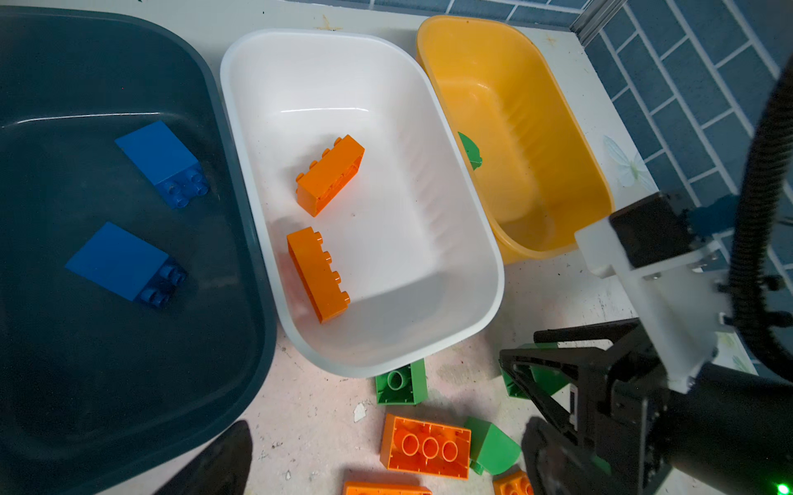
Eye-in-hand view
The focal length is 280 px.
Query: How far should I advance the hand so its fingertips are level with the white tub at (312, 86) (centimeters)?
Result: 23.2cm
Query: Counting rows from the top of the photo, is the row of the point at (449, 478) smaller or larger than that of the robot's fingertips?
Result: Larger
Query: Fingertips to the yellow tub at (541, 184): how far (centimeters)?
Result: 32.0cm
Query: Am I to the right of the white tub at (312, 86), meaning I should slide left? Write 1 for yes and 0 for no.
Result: 1
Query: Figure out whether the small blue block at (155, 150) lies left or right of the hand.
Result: Left
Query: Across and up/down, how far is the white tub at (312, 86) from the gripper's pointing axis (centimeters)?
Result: Left by 6.3cm, then up by 11.3cm
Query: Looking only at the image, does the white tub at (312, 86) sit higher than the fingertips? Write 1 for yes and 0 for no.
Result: 1
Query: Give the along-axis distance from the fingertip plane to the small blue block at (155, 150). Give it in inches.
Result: 5.6in
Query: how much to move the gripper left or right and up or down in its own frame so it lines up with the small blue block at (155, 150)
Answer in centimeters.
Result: Left by 15.3cm, then up by 7.1cm
